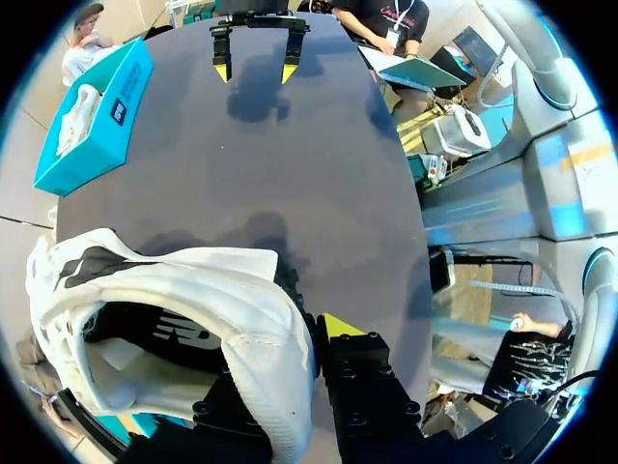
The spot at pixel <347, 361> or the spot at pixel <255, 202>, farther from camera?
the spot at pixel <255, 202>

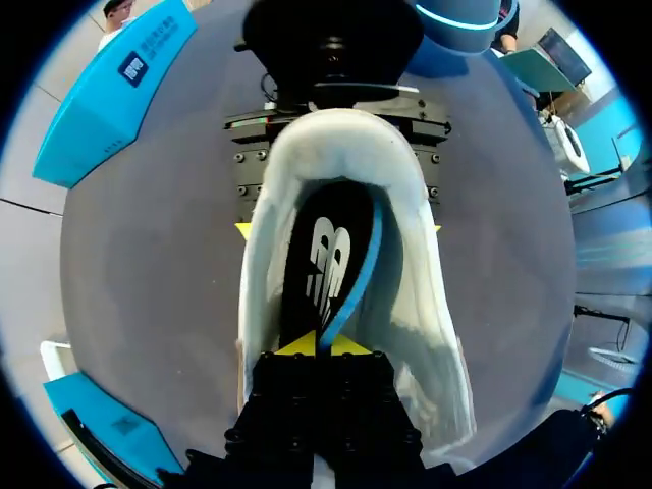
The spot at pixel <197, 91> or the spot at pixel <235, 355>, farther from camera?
the spot at pixel <197, 91>

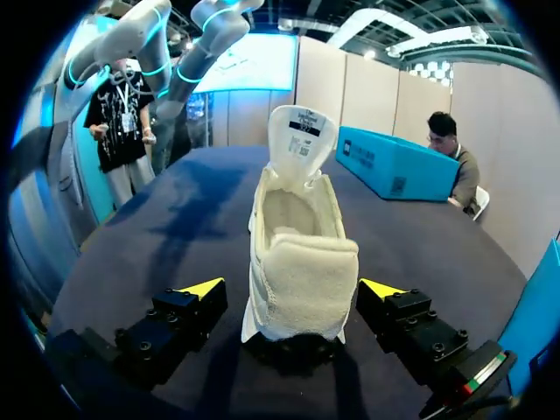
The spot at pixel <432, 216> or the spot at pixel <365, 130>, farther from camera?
the spot at pixel <365, 130>

